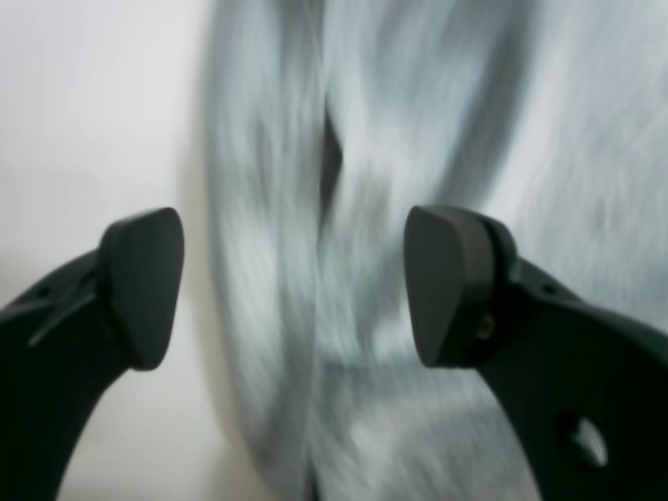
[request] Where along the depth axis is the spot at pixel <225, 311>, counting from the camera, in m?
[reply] about 0.218 m
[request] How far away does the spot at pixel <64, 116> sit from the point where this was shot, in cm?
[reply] about 20.3 cm
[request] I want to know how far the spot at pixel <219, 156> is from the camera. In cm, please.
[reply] about 21.1 cm
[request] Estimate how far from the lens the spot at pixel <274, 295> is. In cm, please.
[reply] about 22.1 cm
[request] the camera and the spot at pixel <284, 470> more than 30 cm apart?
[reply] no
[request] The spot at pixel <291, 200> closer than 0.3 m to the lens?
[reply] yes
